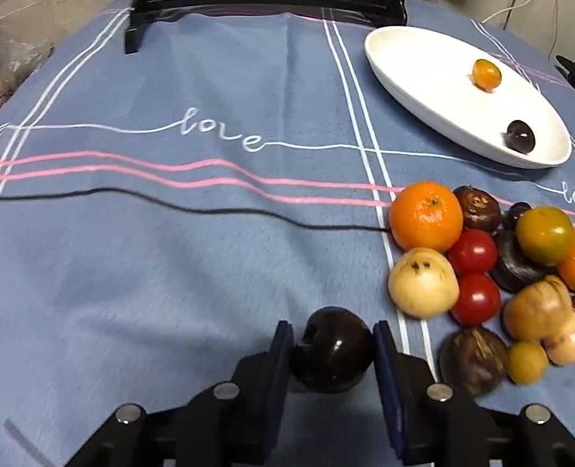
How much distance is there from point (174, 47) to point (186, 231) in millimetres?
251

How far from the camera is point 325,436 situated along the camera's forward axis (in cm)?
13.2

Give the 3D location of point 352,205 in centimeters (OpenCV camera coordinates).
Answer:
(4.2, -1.8, 21.1)

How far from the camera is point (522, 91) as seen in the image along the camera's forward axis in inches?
12.78

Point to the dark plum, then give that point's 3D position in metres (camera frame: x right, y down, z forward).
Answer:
(331, 357), at (0.014, 0.040, 0.101)

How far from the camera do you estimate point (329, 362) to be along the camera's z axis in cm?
10.1

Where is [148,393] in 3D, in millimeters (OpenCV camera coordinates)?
(-67, 73, 132)

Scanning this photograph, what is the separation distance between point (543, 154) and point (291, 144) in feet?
0.872

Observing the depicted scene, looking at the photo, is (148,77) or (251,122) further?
(148,77)

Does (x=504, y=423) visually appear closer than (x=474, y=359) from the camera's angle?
Yes

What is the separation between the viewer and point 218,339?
14.8 cm

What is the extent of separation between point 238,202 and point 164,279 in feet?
0.212

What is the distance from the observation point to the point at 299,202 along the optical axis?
20.8 cm

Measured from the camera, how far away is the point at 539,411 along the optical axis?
0.054 m

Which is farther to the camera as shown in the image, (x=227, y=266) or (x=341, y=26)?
(x=341, y=26)

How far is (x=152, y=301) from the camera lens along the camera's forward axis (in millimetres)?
153

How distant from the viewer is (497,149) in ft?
0.710

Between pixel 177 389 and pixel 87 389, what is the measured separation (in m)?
0.049
